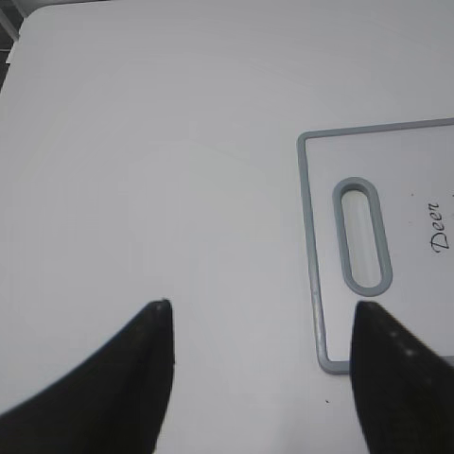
Moving straight along its axis, the tool tip reaches the level of the cutting board at pixel (x=414, y=231) after 273 mm.
The lateral move that lines the hand up with the cutting board at pixel (x=414, y=231) is 137 mm to the right.
